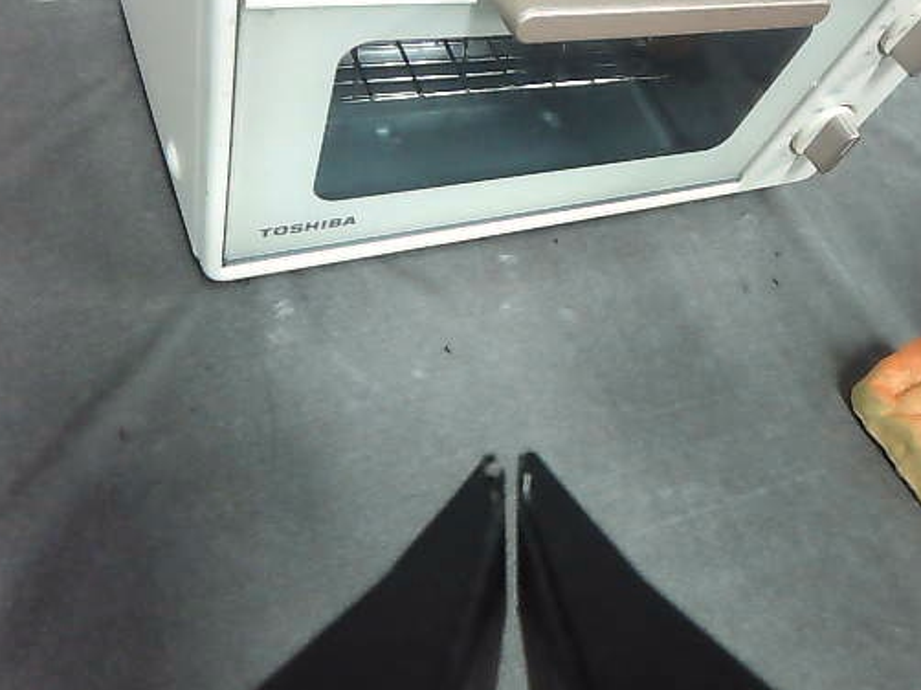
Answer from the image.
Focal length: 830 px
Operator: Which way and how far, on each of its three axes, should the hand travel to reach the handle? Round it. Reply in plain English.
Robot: It's 4 centimetres right, 6 centimetres up and 17 centimetres forward.
